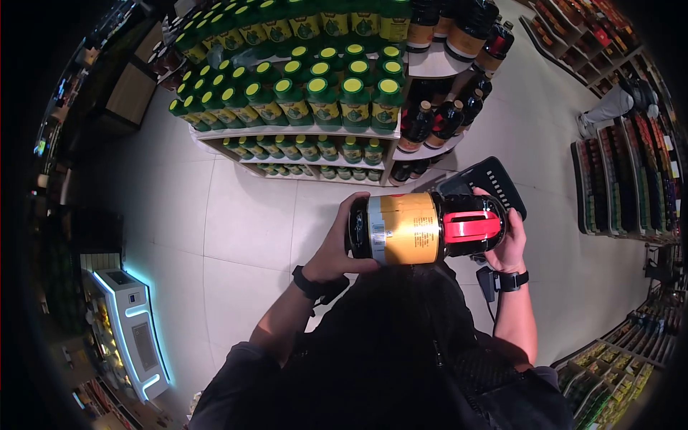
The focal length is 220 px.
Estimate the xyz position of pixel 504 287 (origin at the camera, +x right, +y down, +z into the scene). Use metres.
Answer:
(0.270, 0.124, 0.348)

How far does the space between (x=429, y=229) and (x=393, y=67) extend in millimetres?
416

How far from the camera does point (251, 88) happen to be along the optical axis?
0.455 meters

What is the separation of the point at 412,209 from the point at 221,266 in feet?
5.491

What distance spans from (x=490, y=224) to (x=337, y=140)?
69.9 cm

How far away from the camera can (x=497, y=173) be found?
1.031 metres

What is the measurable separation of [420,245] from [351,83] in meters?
0.395

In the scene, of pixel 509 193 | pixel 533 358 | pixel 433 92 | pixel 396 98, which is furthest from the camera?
pixel 509 193

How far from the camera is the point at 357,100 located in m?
0.486

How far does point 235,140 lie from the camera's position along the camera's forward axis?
2.739 feet

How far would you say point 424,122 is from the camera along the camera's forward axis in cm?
64.4

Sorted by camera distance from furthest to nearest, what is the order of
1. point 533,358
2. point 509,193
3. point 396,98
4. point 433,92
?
point 509,193 > point 433,92 > point 396,98 > point 533,358

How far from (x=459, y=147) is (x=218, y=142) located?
153.7cm

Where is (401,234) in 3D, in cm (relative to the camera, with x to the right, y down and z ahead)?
(5.4, 1.6, 30.0)

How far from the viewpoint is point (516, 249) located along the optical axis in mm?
308

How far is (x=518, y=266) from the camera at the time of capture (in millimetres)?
328

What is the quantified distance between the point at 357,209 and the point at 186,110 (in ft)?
2.348

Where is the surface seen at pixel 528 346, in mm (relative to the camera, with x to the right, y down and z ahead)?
(317, 236, 285)

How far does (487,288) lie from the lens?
1.233 feet

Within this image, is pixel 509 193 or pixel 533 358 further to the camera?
pixel 509 193

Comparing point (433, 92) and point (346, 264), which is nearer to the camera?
point (346, 264)

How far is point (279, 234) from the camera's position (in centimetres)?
146.3
